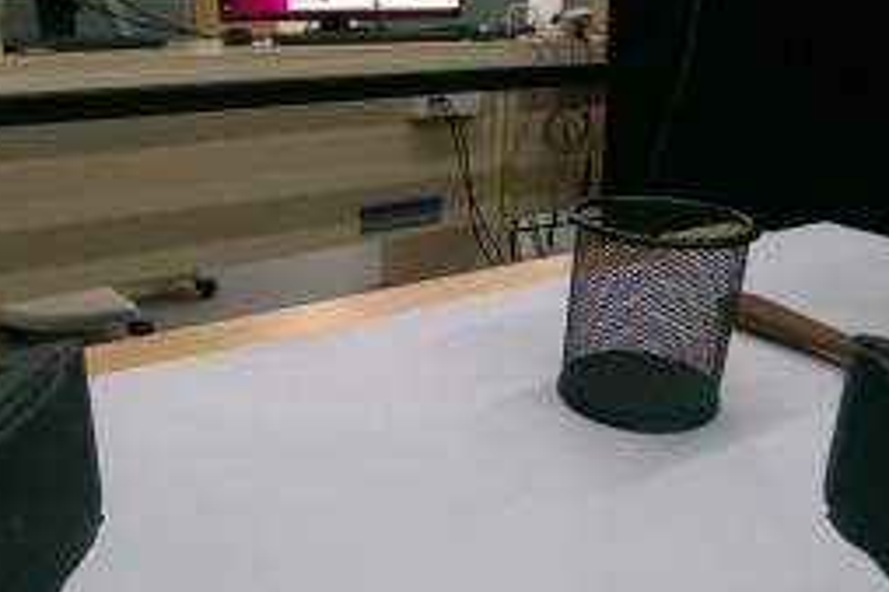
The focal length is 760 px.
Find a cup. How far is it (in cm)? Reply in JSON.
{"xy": [656, 313], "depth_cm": 34.7}
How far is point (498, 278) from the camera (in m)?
0.644
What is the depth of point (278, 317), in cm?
56.5
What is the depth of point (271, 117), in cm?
149.3
